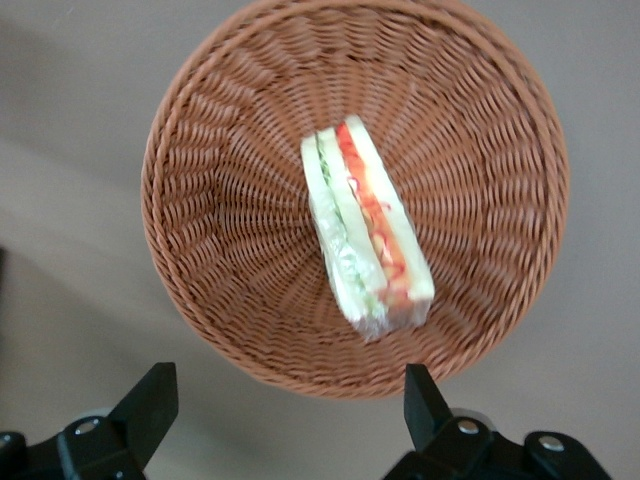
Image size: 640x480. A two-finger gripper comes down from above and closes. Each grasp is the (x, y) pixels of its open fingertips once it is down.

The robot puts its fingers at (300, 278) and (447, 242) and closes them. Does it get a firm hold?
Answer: Yes

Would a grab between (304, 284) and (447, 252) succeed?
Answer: Yes

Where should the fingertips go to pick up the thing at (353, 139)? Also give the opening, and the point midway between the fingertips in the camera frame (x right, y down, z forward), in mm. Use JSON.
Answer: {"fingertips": [[315, 272], [431, 247]], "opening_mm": 69, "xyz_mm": [29, 9, 228]}

